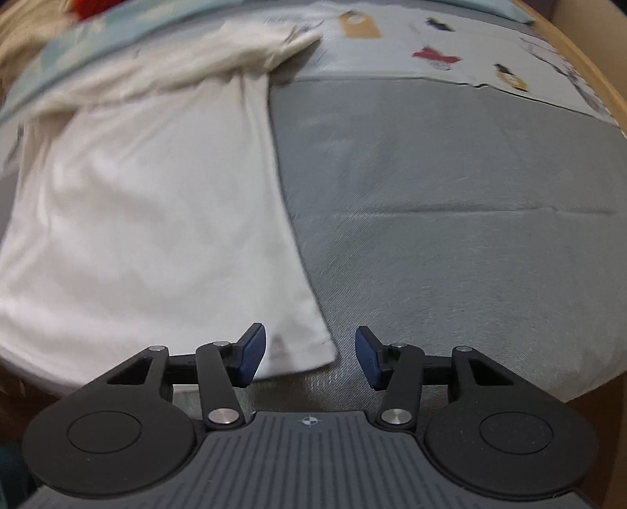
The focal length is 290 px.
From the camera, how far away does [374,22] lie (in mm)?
381

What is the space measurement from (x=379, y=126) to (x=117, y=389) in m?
0.294

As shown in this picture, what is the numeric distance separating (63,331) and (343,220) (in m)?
0.279

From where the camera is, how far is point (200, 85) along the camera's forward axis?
1.015 feet

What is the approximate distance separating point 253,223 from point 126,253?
121 millimetres

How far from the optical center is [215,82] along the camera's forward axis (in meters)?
0.309

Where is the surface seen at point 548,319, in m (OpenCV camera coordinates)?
(0.198, 0.048, 0.182)

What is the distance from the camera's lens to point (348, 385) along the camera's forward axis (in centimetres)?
17.9

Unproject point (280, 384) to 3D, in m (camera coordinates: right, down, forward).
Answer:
(-0.019, 0.081, 0.182)

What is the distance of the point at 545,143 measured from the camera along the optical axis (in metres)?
0.257

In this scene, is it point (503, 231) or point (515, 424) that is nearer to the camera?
point (515, 424)

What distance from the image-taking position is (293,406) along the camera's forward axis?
0.176 metres

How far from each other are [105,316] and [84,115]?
35.9cm

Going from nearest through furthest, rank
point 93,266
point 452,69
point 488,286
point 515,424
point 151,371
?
point 515,424 < point 151,371 < point 488,286 < point 93,266 < point 452,69

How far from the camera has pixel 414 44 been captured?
0.344 m

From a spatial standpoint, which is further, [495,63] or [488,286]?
[495,63]

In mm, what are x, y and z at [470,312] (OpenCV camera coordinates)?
(117, 37, 191)

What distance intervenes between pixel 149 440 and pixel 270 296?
6.29 inches

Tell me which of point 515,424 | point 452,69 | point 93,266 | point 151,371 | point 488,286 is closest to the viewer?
point 515,424

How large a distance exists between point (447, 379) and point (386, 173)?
0.199 metres

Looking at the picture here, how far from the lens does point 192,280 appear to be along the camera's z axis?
0.696 feet

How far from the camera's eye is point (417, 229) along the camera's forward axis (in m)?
0.220

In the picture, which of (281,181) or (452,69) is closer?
(281,181)
